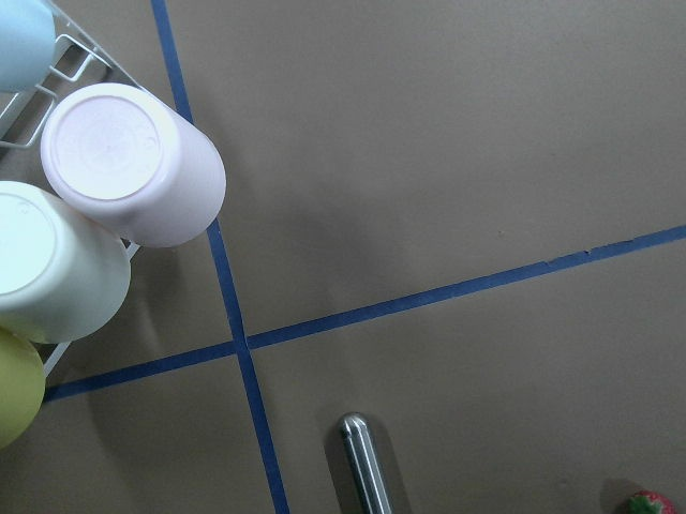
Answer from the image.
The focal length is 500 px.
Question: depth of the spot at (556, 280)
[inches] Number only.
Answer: 14.6

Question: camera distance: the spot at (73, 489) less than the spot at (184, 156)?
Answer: nope

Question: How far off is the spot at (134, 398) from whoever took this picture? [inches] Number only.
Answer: 14.0

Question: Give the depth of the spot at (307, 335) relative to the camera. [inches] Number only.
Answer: 14.2

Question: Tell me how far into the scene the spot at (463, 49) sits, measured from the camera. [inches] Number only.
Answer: 14.7

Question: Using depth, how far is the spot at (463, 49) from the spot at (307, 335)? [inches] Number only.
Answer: 9.5

